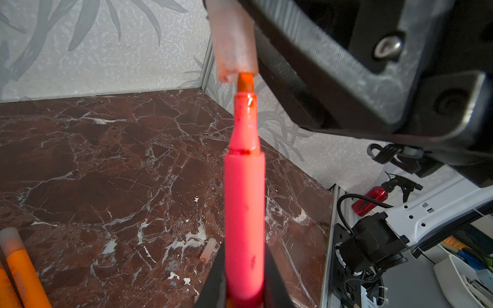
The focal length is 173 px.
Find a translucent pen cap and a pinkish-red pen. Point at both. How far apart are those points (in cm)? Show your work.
Translucent pen cap: pixel (234, 40), depth ≈ 5.8 cm
Pinkish-red pen: pixel (244, 203), depth ≈ 5.8 cm
Gap across the image ≈ 5.1 cm
Depth gap = 5.8 − 5.8 = 0.0 cm
Distance = √(gap across the image² + depth gap²) = √(5.1² + 0.0²) = 5.1 cm
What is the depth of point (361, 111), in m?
0.063
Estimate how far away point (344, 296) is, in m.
0.353
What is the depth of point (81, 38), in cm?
41.4
